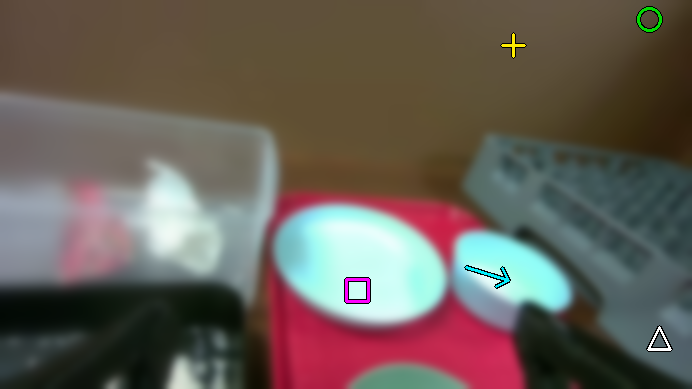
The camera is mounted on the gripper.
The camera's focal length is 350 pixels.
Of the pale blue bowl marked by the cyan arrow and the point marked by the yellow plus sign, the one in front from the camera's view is the pale blue bowl marked by the cyan arrow.
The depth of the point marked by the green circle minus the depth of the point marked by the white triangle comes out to 301 mm.
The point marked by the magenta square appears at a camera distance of 351 mm.
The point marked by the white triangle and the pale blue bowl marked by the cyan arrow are 139 mm apart.
